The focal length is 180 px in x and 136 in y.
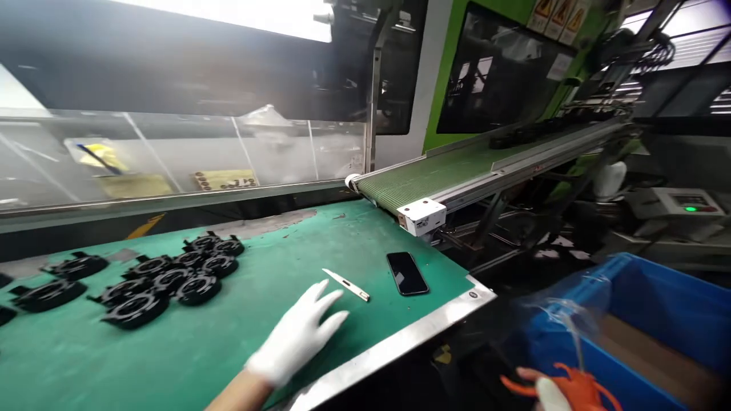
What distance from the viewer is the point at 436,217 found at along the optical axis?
45.2 cm

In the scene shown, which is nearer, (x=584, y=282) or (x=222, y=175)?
(x=584, y=282)

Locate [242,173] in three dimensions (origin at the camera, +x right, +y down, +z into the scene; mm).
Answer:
(-460, -148, 640)

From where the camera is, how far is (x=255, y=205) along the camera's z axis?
0.997 m

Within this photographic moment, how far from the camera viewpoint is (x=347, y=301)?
0.426 meters

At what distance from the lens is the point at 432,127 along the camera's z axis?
3.035 feet

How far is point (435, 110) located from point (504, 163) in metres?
0.548

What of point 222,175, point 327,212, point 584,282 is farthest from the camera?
point 327,212

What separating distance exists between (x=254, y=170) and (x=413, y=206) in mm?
585

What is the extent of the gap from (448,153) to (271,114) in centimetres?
66.1

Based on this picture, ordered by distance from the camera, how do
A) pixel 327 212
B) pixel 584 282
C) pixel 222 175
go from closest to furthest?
1. pixel 584 282
2. pixel 222 175
3. pixel 327 212

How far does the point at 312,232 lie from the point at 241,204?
574mm

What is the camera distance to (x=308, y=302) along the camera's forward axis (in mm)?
353

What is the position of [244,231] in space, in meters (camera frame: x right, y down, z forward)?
(-0.478, 0.130, 0.674)

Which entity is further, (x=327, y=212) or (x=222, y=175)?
(x=327, y=212)

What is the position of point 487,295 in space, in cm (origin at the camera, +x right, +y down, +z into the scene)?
(28.8, 30.2, 45.6)

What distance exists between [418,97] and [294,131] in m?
0.563

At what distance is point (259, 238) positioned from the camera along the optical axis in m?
0.642

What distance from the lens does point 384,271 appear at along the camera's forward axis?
513 millimetres

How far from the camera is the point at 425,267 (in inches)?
20.83

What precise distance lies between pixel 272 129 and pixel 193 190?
15.21 inches

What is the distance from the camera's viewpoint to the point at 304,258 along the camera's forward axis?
21.59 inches
